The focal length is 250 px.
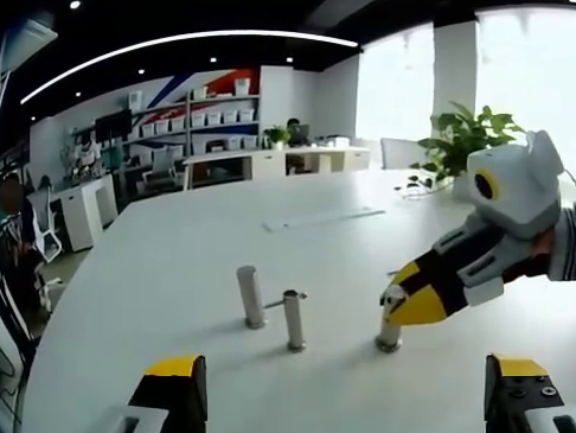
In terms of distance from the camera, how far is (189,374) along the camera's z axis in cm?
8.1

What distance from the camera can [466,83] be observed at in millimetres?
1956

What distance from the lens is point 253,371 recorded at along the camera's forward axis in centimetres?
19.2

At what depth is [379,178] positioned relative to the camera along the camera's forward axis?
1059mm

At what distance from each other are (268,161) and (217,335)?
2.82 meters

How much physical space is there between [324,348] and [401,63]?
160.56 inches

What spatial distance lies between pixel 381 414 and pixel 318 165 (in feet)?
12.36

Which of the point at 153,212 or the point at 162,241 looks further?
the point at 153,212

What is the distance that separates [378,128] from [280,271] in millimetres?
4043

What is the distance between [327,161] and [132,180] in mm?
3945

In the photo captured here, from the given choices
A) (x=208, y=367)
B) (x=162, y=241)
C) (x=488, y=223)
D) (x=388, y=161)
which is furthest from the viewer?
(x=388, y=161)

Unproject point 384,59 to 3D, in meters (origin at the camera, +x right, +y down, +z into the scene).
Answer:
(1.412, -2.659, 3.360)

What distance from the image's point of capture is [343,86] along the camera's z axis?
4.58 metres

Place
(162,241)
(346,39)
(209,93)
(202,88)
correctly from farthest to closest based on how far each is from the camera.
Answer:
1. (209,93)
2. (202,88)
3. (346,39)
4. (162,241)

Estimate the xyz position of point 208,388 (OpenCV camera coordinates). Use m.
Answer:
(-0.078, 0.143, 0.174)

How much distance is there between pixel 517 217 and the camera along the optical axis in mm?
123

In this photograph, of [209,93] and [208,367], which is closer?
[208,367]

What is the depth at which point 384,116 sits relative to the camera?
141.65 inches

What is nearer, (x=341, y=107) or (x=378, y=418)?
(x=378, y=418)

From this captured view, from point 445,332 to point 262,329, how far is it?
7.75 inches

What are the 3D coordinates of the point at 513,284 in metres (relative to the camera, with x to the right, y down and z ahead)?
(0.342, 0.095, 0.259)

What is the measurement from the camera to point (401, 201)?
2.287 ft

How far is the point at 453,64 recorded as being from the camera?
2048 mm
